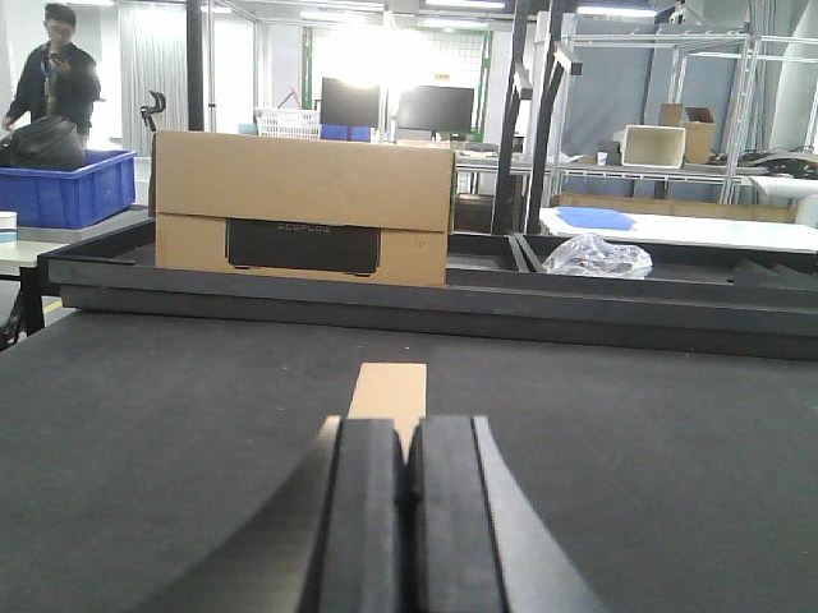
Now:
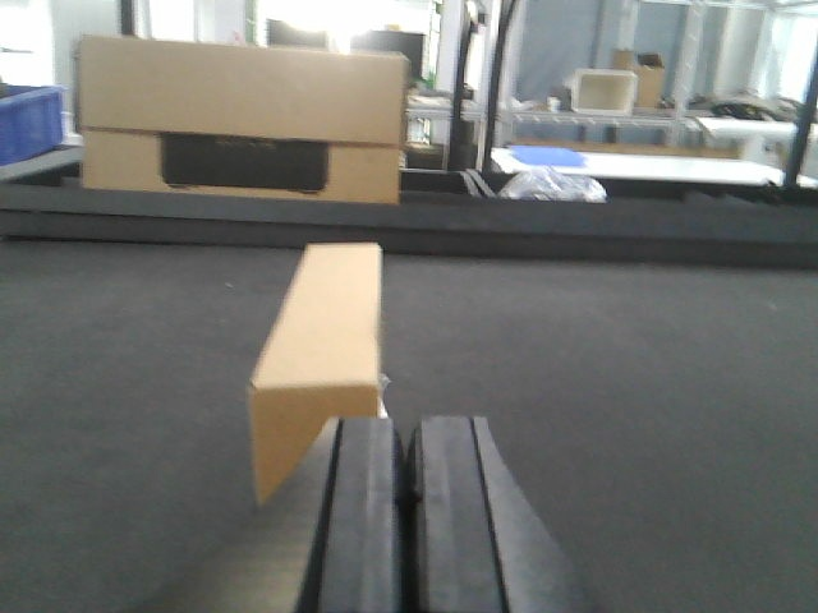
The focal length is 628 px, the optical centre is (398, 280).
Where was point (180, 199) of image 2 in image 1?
[243, 280]
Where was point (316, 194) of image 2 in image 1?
[367, 277]
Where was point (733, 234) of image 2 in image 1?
[777, 327]
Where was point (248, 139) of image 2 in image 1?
[307, 225]
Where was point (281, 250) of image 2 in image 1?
[334, 329]
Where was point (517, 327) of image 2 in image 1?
[557, 424]
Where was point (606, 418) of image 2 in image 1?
[642, 533]
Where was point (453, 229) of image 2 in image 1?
[497, 313]
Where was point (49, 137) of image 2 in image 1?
[122, 198]
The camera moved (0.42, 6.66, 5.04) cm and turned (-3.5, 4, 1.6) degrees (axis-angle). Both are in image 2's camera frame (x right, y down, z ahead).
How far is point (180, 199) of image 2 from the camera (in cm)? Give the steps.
In image 1: (243, 280)
Lens distortion: small
With the camera's turn undone = (243, 280) rotated by (3.5, -4, -1.6) degrees = (195, 246)
Parallax in y = 246 − 199 = 47 px
Pixels from centre = 246 − 280 = -34 px
Depth = (focal length × move down − pixels from centre × move ahead) / parallax = (628 × 6.66 − (-34) × 5.04) / 47 = (4182.48 − (-171.36)) / 47 = 4353.84 / 47 = 92.6 cm
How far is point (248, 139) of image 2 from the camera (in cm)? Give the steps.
In image 1: (307, 225)
Lens distortion: small
With the camera's turn undone = (307, 225) rotated by (3.5, -4, -1.6) degrees = (259, 188)
Parallax in y = 188 − 139 = 49 px
Pixels from centre = 188 − 280 = -92 px
Depth = (focal length × move down − pixels from centre × move ahead) / parallax = (628 × 6.66 − (-92) × 5.04) / 49 = (4182.48 − (-463.68)) / 49 = 4646.16 / 49 = 94.8 cm
